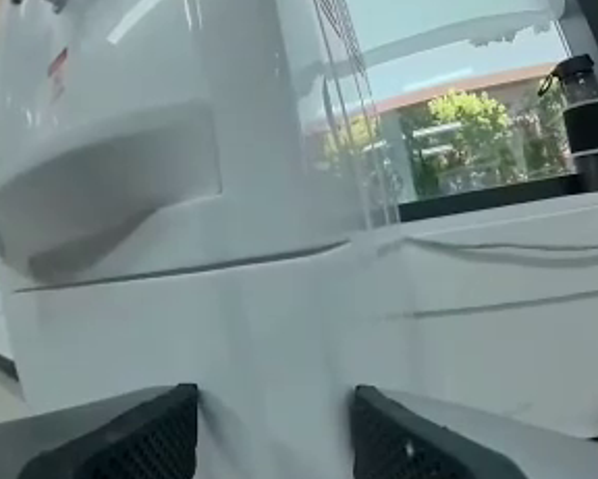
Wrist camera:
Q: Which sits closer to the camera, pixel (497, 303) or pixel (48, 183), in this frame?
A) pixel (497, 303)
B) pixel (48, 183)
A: B) pixel (48, 183)
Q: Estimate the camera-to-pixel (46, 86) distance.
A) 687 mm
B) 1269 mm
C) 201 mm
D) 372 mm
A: C) 201 mm
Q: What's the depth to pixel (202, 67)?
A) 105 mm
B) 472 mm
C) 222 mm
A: A) 105 mm
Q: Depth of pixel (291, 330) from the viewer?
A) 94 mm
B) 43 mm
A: A) 94 mm
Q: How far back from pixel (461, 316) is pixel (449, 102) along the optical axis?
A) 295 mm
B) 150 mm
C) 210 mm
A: A) 295 mm
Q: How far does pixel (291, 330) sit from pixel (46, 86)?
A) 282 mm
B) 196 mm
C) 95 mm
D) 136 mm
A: A) 282 mm
